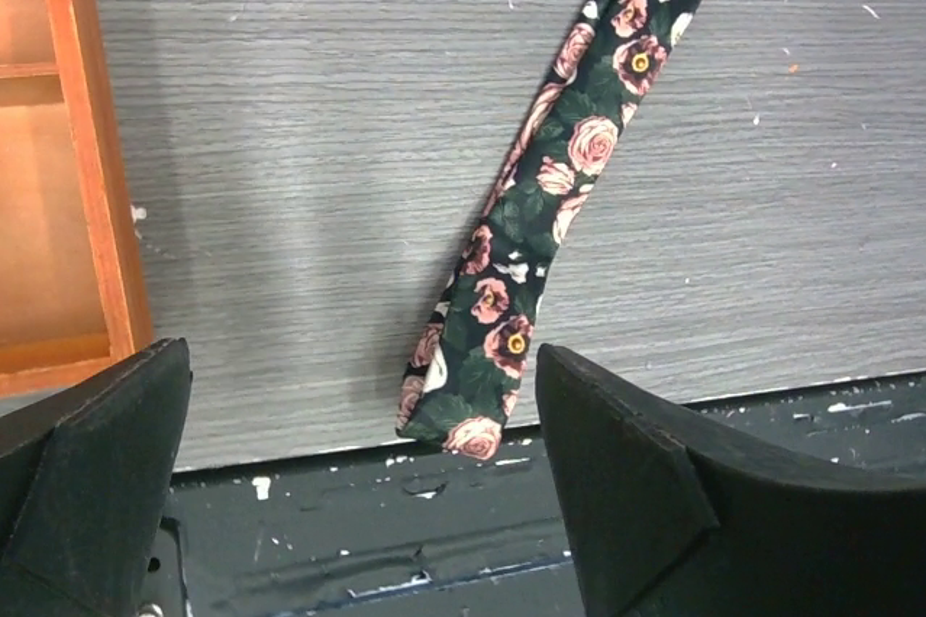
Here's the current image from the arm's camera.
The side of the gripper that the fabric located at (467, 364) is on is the right.
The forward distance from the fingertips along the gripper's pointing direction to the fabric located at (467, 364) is 4 cm.
